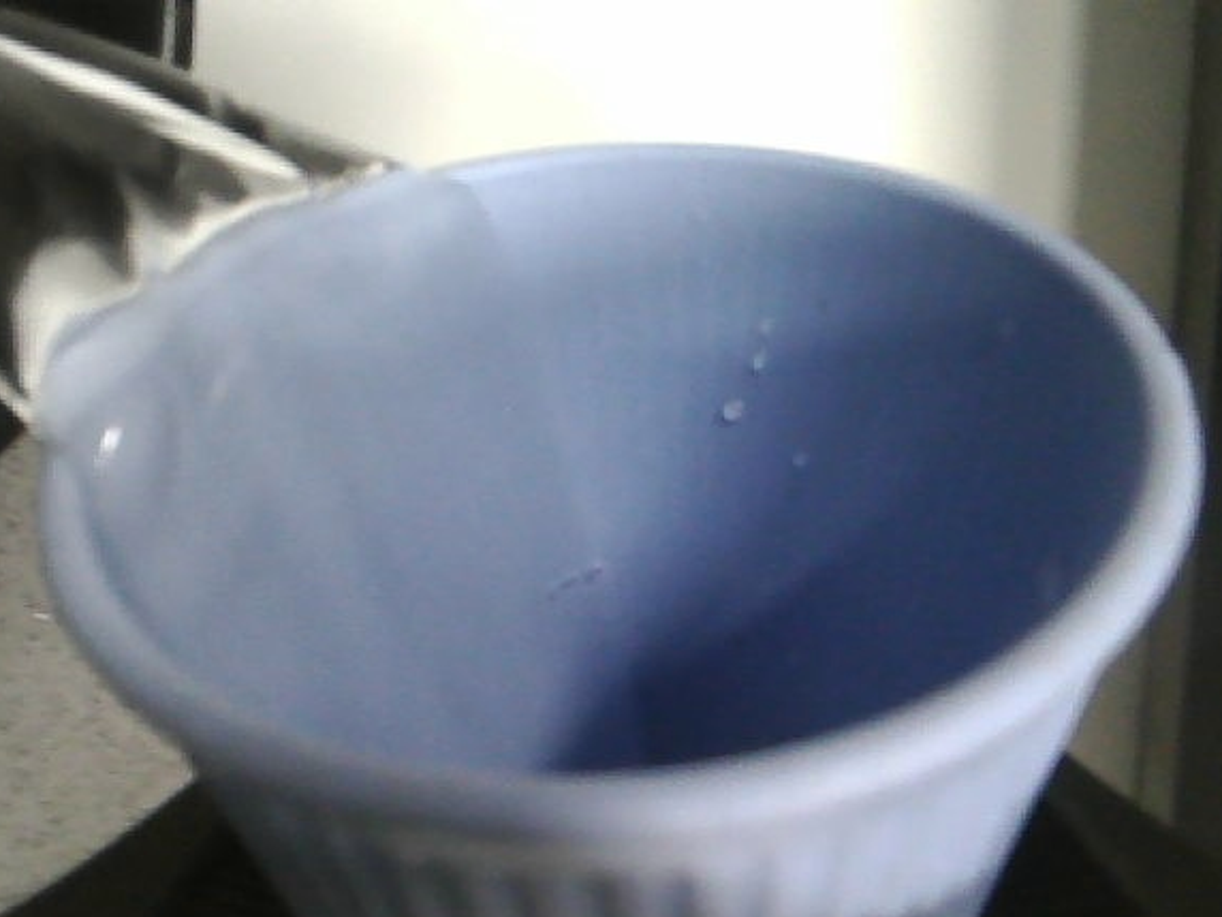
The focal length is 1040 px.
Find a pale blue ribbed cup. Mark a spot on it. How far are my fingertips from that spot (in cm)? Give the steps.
Where the fingertips would meet: at (653, 774), depth ≈ 11.7 cm
Pale blue ribbed cup: at (693, 732), depth ≈ 14.5 cm
Forward = object depth - fingertip depth = 14.5 - 11.7 = 2.8 cm
Right of the fingertips ≈ 0.6 cm
Down from the fingertips ≈ 0.2 cm
Straight-line distance = √(forward² + right² + down²) = √(2.8² + 0.6² + 0.2²) = 2.9 cm
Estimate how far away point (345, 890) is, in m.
0.06
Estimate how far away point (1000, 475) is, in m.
0.09
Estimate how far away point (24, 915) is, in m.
0.07
